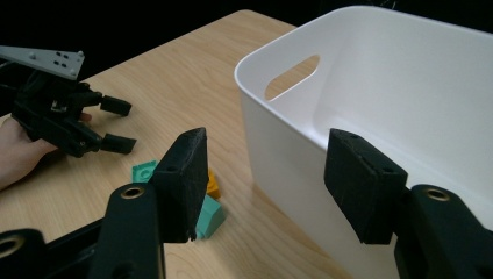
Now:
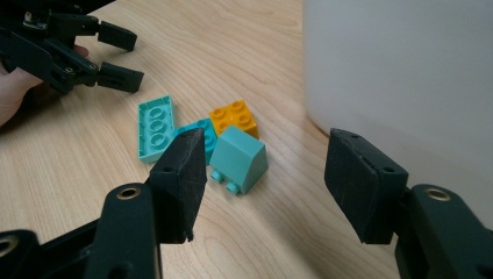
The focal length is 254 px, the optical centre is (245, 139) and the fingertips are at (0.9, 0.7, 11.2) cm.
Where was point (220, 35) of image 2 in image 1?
[197, 107]
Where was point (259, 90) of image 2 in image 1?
[224, 156]
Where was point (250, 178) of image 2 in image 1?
[212, 227]
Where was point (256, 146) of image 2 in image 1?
[215, 207]
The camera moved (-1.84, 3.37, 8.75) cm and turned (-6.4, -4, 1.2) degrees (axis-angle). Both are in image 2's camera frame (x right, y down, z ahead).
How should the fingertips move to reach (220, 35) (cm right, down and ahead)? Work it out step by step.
Same point in image 1: (197, 107)
Lens distortion: small
Without the rotation = (197, 107) rotated by (6.4, 4, -1.2) degrees = (213, 79)
Disparity in y = 79 - 35 = 44 px
Pixels from centre = 79 - 139 = -60 px
Depth = (focal length × move down - pixels from centre × move ahead) / disparity = (254 × 3.37 - (-60) × 8.75) / 44 = (855.98 - (-525)) / 44 = 1380.98 / 44 = 31.4 cm
Right of the camera = (x - centre x) × depth / focal length = (220 - 245) × 31.4 / 254 = -3.1 cm
Down from the camera = (y - centre y) × depth / focal length = (35 - 139) × 31.4 / 254 = -12.9 cm
Offset = (right, down, depth) - fingertips = (-3.1, -12.9, 31.4) - (0.9, 0.7, 11.2) = (-4.0, -13.6, 20.2) cm
Between the fingers? no
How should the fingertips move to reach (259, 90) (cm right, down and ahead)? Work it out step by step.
Same point in image 1: (224, 156)
Lens distortion: small
Without the rotation = (224, 156) rotated by (6.4, 4, -1.2) degrees = (242, 128)
Disparity in y = 128 - 90 = 38 px
Pixels from centre = 128 - 139 = -11 px
Depth = (focal length × move down - pixels from centre × move ahead) / disparity = (254 × 3.37 - (-11) × 8.75) / 38 = (855.98 - (-96.25)) / 38 = 952.23 / 38 = 25.1 cm
Right of the camera = (x - centre x) × depth / focal length = (259 - 245) × 25.1 / 254 = 1.4 cm
Down from the camera = (y - centre y) × depth / focal length = (90 - 139) × 25.1 / 254 = -4.8 cm
Offset = (right, down, depth) - fingertips = (1.4, -4.8, 25.1) - (0.9, 0.7, 11.2) = (0.5, -5.5, 13.9) cm
Between the fingers? no
